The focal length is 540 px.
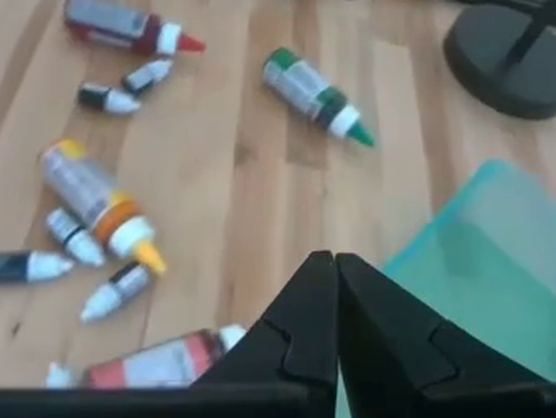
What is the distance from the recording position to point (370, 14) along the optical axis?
586 mm

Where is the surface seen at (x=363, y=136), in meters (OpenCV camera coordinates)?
(0.074, -0.063, 0.462)

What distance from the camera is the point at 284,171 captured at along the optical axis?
44.7 cm

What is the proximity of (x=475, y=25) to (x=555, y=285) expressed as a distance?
11.59 inches

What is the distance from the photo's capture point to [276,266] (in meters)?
0.401

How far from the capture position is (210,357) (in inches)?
12.70

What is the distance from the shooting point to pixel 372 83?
1.730ft

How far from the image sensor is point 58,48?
0.456m

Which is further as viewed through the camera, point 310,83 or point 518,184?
point 310,83

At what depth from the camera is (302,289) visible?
0.283ft

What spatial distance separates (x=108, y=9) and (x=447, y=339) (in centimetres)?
45.7

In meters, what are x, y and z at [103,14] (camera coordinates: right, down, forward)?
(-0.149, -0.166, 0.448)

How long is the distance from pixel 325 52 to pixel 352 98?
63 millimetres

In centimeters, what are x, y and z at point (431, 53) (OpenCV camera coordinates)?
(16.7, -16.9, 57.4)

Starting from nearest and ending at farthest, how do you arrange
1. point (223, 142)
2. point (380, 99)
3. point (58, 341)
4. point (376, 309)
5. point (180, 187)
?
point (376, 309) < point (58, 341) < point (180, 187) < point (223, 142) < point (380, 99)

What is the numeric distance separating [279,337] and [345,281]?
2.4 cm

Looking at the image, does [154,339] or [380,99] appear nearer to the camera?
[154,339]

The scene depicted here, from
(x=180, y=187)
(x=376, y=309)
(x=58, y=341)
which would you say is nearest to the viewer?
(x=376, y=309)

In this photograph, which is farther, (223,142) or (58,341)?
(223,142)

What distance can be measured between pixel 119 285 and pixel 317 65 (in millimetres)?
295

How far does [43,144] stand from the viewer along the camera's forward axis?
40.6 cm

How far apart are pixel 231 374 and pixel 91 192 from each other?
32.1 centimetres

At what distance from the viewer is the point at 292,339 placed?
0.069m
